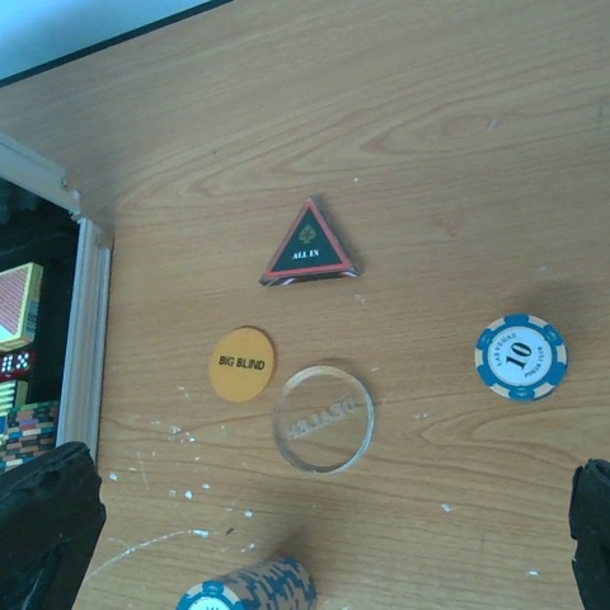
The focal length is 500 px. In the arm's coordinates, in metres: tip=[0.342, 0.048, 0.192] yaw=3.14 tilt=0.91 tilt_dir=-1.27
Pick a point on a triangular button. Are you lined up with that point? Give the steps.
Triangular button: at (311, 253)
Going straight down, the gripper lands at: (470, 484)
Error right in the picture ≈ -0.084 m
Error up in the picture ≈ 0.141 m
Picture right, in the arm's axes = (cos(yaw), sin(yaw)) = (cos(3.14), sin(3.14)) = (-1.000, 0.002)
Picture up, in the arm's axes = (-sin(yaw), cos(yaw)) = (-0.002, -1.000)
Move = error right × picture right + error up × picture up = -0.084 × (-1.000, 0.002) + 0.141 × (-0.002, -1.000) = (0.084, -0.141) m
Goal = tip + move = (0.342, 0.048) + (0.084, -0.141) = (0.426, -0.093) m
Length of the move = √(0.084² + (-0.141)²) = 0.164 m
Lined up (within 0.02 m)? 0.164 ≥ 0.02, so no
